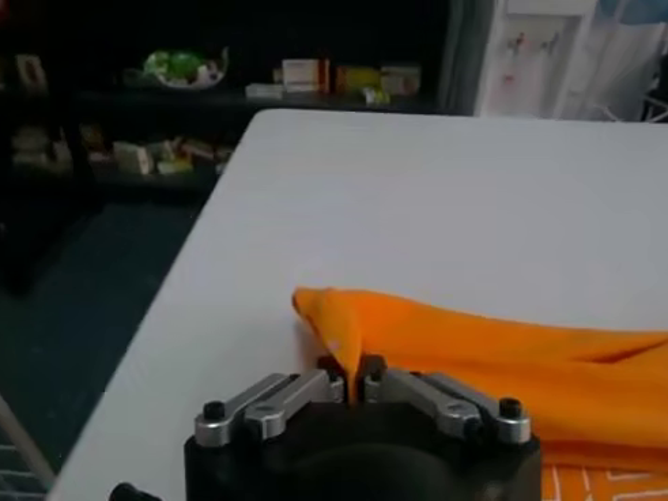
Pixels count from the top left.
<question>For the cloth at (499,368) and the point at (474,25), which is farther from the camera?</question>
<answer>point at (474,25)</answer>
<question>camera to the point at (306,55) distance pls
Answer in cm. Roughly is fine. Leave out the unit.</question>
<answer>175</answer>
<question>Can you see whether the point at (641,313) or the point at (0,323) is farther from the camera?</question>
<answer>point at (0,323)</answer>
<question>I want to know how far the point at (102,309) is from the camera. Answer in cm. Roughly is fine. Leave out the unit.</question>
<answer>141</answer>
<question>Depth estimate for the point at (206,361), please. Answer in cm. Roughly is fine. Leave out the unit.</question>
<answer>27</answer>
